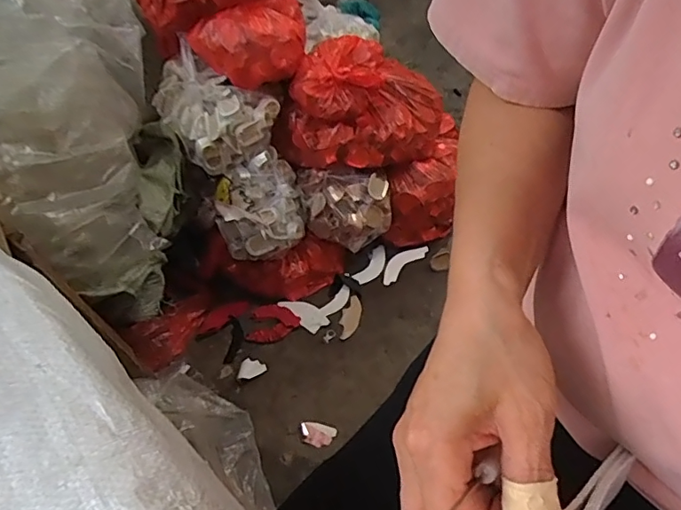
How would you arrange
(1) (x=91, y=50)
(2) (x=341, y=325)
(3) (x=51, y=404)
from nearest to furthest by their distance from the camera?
(3) (x=51, y=404) → (1) (x=91, y=50) → (2) (x=341, y=325)

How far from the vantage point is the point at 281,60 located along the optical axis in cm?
99.2

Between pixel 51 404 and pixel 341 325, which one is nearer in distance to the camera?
pixel 51 404

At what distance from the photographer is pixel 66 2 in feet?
3.304

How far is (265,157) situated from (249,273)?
0.854 ft

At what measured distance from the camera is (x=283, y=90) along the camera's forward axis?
111.8cm

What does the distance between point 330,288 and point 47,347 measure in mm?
870

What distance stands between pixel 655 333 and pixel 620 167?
3.03 inches

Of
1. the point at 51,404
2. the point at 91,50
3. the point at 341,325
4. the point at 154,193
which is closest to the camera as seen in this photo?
the point at 51,404

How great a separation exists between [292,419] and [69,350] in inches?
29.22

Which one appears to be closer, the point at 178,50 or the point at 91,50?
the point at 91,50

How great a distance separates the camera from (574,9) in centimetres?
22.7

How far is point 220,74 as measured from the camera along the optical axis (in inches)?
40.49

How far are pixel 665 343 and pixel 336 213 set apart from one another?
2.985ft

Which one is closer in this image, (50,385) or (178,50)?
(50,385)

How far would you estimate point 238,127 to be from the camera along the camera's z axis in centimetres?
99.6

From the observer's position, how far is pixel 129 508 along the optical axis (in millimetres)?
247

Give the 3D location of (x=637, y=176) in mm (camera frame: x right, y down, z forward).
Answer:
(116, -31, 187)

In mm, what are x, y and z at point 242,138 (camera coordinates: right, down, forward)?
(-180, -222, 1012)

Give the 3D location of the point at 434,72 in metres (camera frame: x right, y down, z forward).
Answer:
(0.321, -0.612, 1.694)

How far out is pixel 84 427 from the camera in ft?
0.916

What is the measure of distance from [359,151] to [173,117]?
36.5 cm

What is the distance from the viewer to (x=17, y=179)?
31.98 inches
